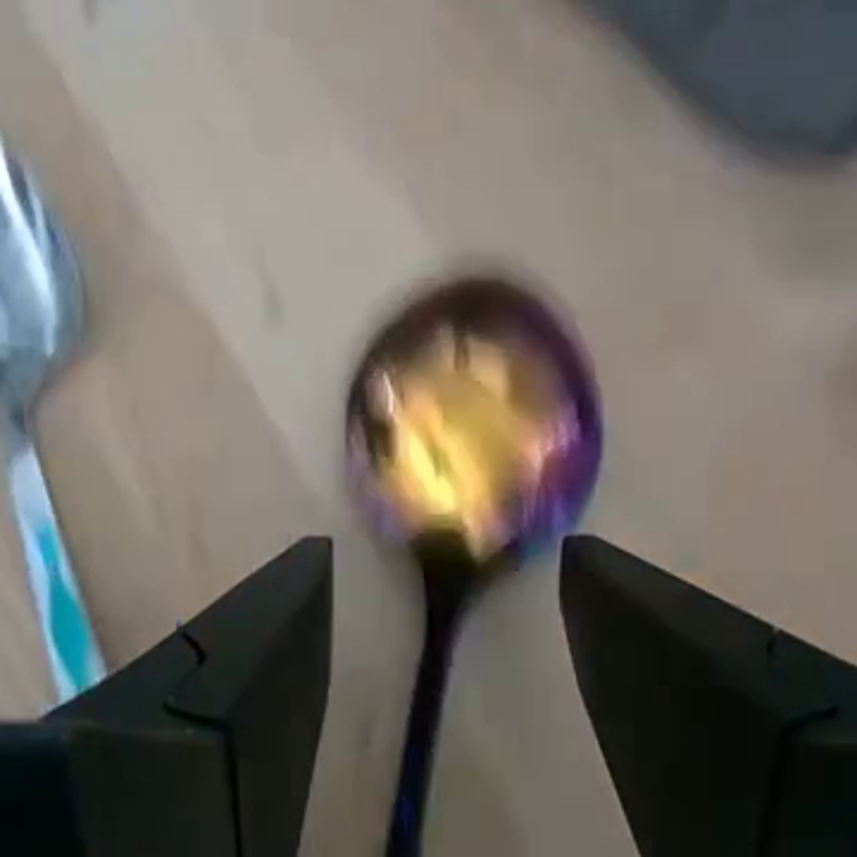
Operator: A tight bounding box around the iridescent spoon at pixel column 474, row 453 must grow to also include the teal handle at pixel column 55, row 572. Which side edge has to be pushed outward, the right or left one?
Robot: left
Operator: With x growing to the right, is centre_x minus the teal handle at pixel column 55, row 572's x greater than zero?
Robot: yes
